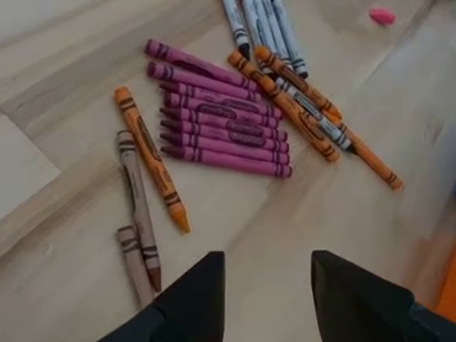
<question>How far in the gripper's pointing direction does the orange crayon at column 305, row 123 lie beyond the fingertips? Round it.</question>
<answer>Approximately 20 centimetres.</answer>
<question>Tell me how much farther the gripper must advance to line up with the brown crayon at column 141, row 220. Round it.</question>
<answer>Approximately 11 centimetres.</answer>
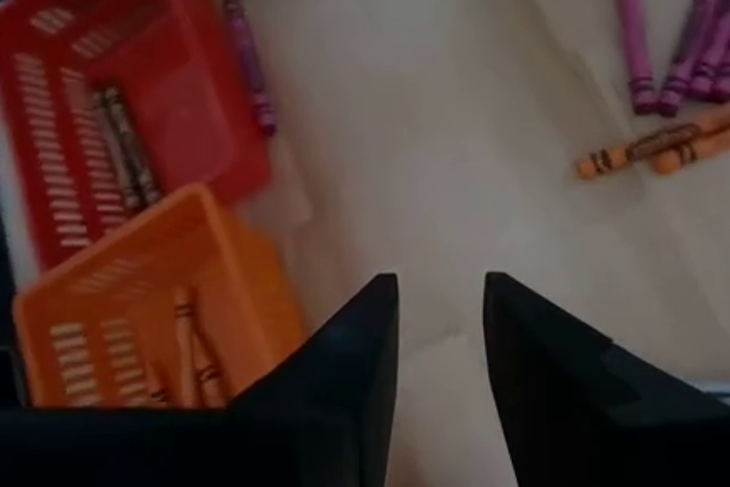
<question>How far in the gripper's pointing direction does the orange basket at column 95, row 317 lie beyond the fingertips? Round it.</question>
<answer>Approximately 13 centimetres.</answer>
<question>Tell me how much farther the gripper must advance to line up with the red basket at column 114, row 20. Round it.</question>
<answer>Approximately 23 centimetres.</answer>
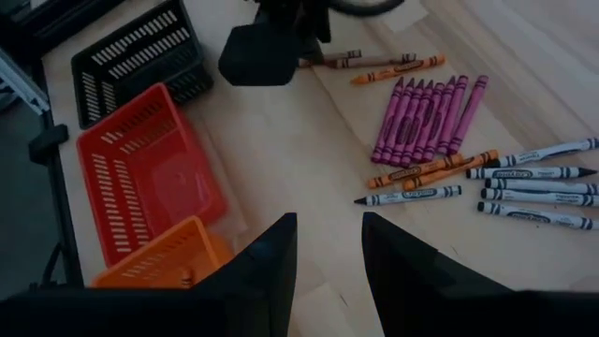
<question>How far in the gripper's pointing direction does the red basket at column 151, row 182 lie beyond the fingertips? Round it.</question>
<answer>Approximately 22 centimetres.</answer>
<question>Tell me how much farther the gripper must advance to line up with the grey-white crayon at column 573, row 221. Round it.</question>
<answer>Approximately 11 centimetres.</answer>
